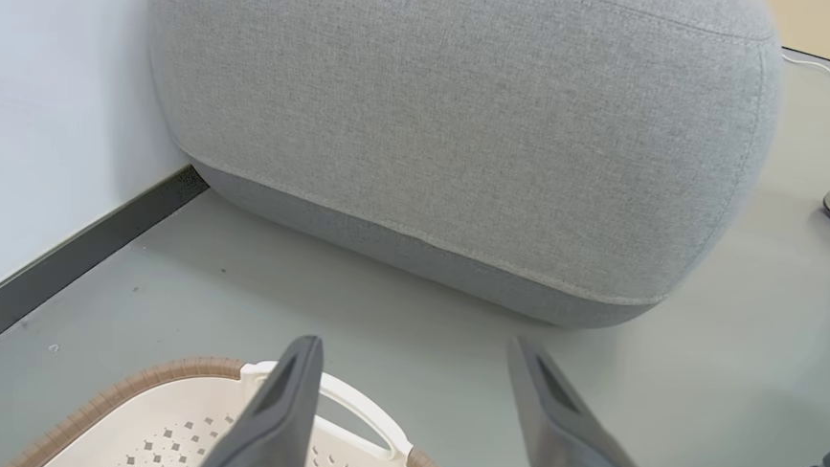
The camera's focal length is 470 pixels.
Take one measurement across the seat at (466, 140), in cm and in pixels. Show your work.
Physical size ~ 54.0 cm
Edge pixels: (174, 140), (771, 140)
Size in pixels = 771 - 174 = 597 px
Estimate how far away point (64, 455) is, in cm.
23.8
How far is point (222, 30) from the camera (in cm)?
39.0
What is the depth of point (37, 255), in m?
0.47
